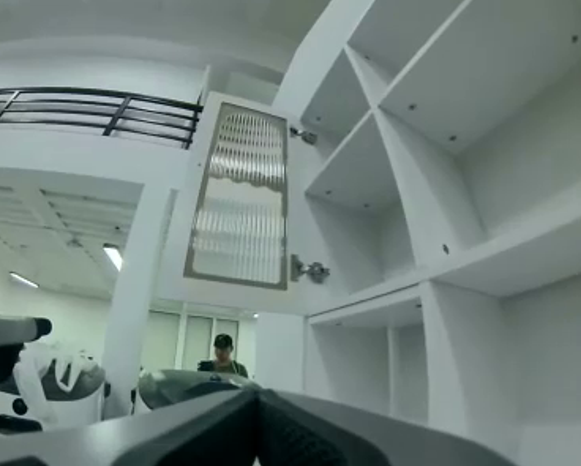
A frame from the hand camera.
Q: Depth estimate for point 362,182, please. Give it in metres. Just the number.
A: 0.59
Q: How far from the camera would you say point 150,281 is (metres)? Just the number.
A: 1.39
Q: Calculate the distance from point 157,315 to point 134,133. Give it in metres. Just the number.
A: 4.23
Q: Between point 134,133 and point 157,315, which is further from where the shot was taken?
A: point 157,315
